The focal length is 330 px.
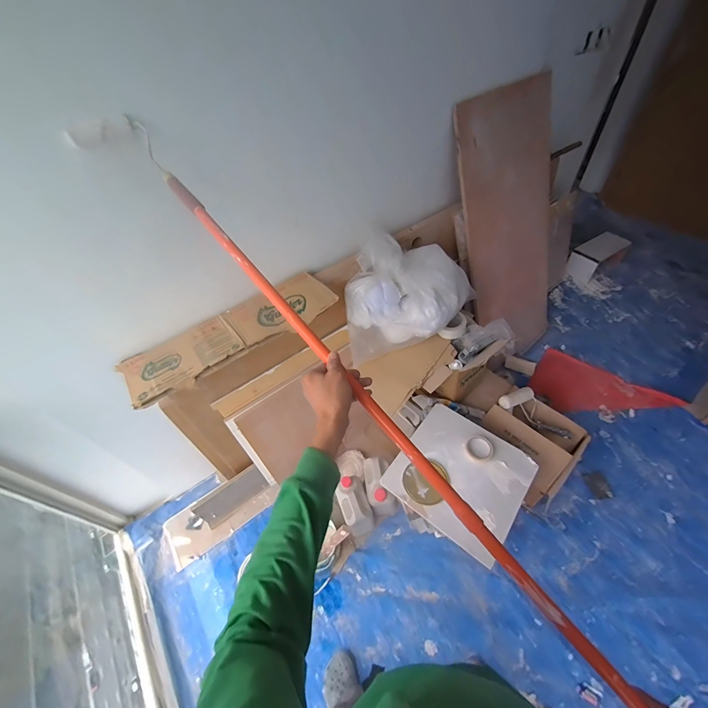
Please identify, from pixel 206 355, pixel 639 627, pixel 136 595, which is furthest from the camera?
pixel 136 595

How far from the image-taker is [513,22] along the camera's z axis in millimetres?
1318

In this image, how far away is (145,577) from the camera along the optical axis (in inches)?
53.21

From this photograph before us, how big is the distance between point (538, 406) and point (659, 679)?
934 mm

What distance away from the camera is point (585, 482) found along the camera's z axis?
1477 millimetres

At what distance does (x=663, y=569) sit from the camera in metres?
1.253

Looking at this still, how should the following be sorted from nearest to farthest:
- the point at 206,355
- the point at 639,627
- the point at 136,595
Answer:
1. the point at 206,355
2. the point at 639,627
3. the point at 136,595

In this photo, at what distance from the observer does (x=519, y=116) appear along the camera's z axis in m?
1.317

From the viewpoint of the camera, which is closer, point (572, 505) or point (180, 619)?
point (180, 619)

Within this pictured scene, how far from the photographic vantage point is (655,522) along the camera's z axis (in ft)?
4.470

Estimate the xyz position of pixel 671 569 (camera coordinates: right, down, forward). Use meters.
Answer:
(1.201, 0.817, 1.252)

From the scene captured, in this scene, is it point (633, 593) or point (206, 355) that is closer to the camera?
point (206, 355)

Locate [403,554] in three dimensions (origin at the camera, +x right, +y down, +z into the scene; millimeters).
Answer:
(200, 816, 1344)

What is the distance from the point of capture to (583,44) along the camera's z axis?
1599 millimetres

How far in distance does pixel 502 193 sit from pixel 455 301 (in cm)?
71.3

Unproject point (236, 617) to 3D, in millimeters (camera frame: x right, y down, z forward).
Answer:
(-112, 250, 314)

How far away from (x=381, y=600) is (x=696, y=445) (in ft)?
5.365

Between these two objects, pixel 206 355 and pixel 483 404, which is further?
pixel 483 404

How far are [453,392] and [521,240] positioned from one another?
0.954 m

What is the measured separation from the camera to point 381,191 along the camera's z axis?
1291mm

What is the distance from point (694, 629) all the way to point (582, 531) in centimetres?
39.1

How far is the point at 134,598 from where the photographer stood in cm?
131.6

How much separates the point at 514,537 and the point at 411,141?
1.599 metres
